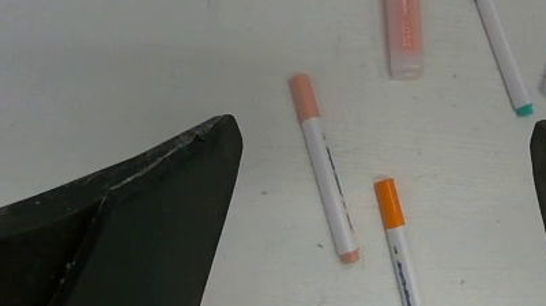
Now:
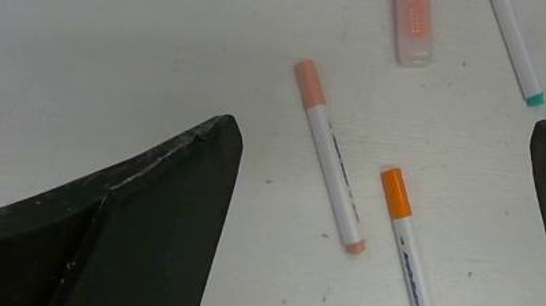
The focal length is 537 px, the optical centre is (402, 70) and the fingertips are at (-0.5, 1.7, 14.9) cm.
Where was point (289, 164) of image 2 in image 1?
[284, 175]
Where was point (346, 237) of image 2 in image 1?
[341, 247]
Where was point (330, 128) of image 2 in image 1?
[324, 140]
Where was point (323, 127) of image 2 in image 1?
[317, 139]
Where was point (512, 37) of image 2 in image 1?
[501, 49]
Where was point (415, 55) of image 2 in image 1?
[407, 67]
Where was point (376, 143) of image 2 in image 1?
[369, 154]
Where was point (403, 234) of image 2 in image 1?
[396, 243]
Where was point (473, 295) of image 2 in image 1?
[465, 303]
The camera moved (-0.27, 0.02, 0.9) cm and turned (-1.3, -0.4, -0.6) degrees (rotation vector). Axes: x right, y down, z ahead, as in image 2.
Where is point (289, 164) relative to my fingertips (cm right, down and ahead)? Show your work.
Same point in image 1: (284, 175)
Lens distortion: small
With the camera's turn undone = (284, 175) rotated by (1.3, 0.4, 0.6) degrees = (287, 161)
Disparity in y = 161 − 164 = -3 px, too small to triangulate
Depth ≈ 32.9 cm
Right of the camera = (x − centre x) × depth / focal length = (289 − 402) × 32.9 / 537 = -6.9 cm
Down from the camera = (y − centre y) × depth / focal length = (164 − 70) × 32.9 / 537 = 5.8 cm
From the fingertips = (right, down, depth) − fingertips = (-6.9, 5.8, 32.9) − (-0.5, 1.7, 14.9) = (-6.4, 4.1, 18.0) cm
Would closing now pinch that exact spot? no
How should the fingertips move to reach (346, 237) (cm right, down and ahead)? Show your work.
Same point in image 1: (341, 247)
Lens distortion: small
With the camera's turn undone = (341, 247) rotated by (1.3, 0.4, 0.6) degrees = (343, 233)
Disparity in y = 233 − 237 = -4 px, too small to triangulate
Depth ≈ 31.9 cm
Right of the camera = (x − centre x) × depth / focal length = (346 − 402) × 31.9 / 537 = -3.3 cm
Down from the camera = (y − centre y) × depth / focal length = (237 − 70) × 31.9 / 537 = 9.9 cm
From the fingertips = (right, down, depth) − fingertips = (-3.3, 9.9, 31.9) − (-0.5, 1.7, 14.9) = (-2.8, 8.2, 17.0) cm
Would closing now pinch that exact spot? no
